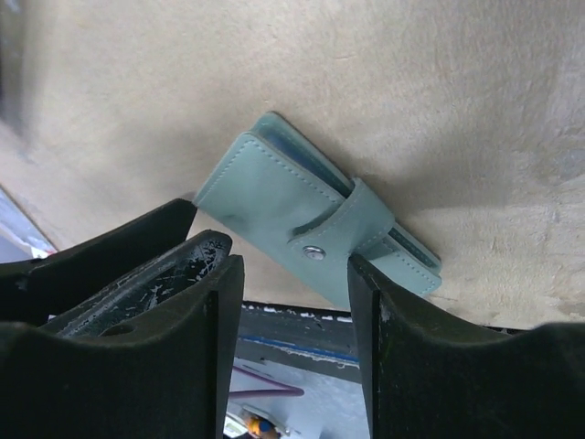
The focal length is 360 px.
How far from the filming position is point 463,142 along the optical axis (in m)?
0.115

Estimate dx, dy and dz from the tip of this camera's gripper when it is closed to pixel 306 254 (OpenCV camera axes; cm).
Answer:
(0.5, -0.2, 1.1)

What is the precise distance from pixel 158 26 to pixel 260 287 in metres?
0.188

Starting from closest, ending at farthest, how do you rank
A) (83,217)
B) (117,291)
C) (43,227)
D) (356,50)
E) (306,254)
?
(356,50) → (117,291) → (306,254) → (83,217) → (43,227)

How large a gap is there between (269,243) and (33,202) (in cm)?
29.4

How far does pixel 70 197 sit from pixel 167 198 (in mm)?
124

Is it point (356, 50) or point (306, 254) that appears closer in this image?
point (356, 50)

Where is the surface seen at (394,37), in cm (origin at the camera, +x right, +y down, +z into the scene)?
(2.7, -5.2, 9.9)

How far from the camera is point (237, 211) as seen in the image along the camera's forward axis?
162mm

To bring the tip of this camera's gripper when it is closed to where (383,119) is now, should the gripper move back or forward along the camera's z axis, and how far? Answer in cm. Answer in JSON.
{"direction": "back", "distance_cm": 2.9}

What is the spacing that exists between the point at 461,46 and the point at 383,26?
0.070 ft

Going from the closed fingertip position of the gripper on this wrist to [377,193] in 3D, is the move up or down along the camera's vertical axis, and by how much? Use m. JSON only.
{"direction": "up", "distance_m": 0.029}

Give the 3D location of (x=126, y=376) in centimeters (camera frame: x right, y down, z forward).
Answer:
(-2.5, 2.2, 5.2)

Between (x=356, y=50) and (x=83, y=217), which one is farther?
(x=83, y=217)

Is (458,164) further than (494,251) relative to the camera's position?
No

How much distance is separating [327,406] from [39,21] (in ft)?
1.507

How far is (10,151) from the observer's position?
0.269 meters

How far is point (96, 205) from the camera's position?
28.1cm

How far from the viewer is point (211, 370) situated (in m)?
0.094

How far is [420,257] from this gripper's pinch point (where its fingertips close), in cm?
5.5

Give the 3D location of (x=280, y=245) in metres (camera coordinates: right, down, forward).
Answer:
(-0.009, 0.010, 0.171)

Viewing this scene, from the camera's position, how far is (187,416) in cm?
7.7

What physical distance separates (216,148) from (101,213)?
0.568 feet

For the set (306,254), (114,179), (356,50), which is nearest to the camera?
(356,50)

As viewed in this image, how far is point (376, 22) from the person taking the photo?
98mm

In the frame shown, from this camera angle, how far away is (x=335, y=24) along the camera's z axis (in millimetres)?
103

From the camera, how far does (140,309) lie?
0.451 ft
